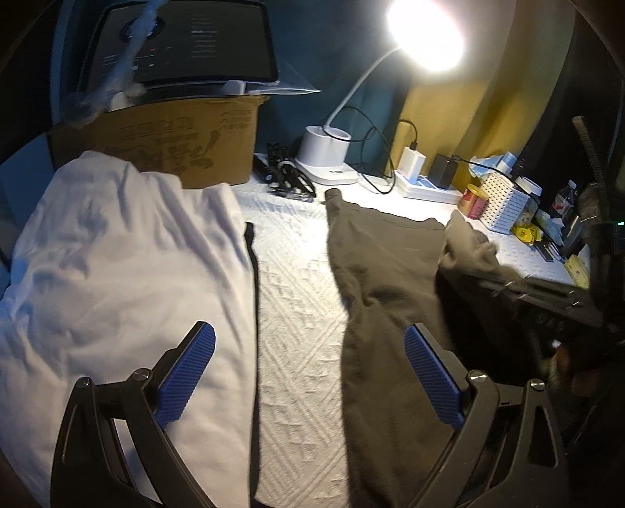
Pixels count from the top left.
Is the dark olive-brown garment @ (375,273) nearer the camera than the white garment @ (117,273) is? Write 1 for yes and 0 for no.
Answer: 0
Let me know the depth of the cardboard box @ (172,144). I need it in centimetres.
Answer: Somewhere near 21.9 cm.
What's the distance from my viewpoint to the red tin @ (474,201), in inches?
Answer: Maybe 16.5 in.
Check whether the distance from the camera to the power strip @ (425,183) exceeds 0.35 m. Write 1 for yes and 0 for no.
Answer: 1
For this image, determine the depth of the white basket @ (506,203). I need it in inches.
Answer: It's 14.9 in away.
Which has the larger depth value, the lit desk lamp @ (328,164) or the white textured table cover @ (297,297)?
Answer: My answer is the lit desk lamp.
